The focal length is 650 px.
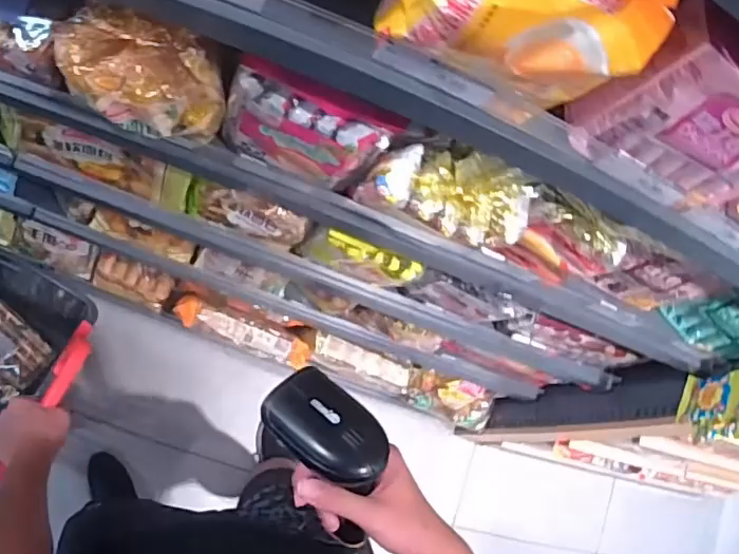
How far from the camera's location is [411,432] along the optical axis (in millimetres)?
1765

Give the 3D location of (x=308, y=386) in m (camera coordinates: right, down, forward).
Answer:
(-0.045, 0.082, 0.481)

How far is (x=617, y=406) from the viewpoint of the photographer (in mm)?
1261

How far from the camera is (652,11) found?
0.345m

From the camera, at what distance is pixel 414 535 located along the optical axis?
0.478 meters

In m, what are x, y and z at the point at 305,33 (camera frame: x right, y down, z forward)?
(-0.048, -0.199, 0.505)

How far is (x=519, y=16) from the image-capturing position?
37.9cm

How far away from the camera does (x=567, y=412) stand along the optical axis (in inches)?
55.97

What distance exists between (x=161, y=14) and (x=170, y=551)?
546mm

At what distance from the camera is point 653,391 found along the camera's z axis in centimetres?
115.9

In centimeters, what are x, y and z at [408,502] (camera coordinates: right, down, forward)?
(3.5, 17.5, 48.7)

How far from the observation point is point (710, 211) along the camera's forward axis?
60.9cm

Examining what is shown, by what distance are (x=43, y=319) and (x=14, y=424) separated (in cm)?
69.8

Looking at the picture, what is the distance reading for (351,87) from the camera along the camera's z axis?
1.852 feet
